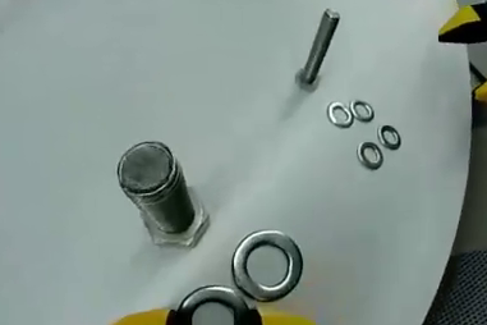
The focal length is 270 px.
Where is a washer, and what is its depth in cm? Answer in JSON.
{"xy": [274, 238], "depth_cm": 13.6}
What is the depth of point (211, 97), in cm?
16.5
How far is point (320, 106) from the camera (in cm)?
16.2
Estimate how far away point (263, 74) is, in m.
0.171
